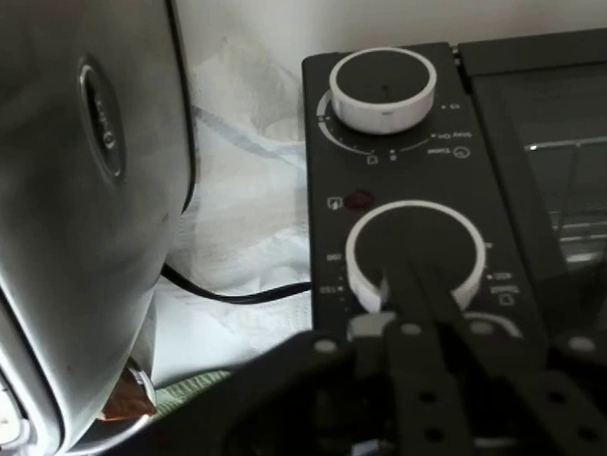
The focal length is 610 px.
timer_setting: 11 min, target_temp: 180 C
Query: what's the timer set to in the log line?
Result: The timer is set to 11 min.
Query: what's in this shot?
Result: A dark gripper is reaching toward the lower knob on a black toaster oven's control panel, with a shiny silver appliance to the left.
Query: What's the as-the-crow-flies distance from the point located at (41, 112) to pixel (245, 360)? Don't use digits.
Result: Twenty-nine centimetres
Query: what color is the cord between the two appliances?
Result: The cord is black.
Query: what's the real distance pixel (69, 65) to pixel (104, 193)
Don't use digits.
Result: Four centimetres
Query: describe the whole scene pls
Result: A black toaster oven with two round dials sits on the right, with its glass door partly in view. A metallic silver appliance stands on the left, and a black cord runs over pale, crumpled-looking material between them. Dark gripper fingers come in from the bottom, in front of the lower dial.
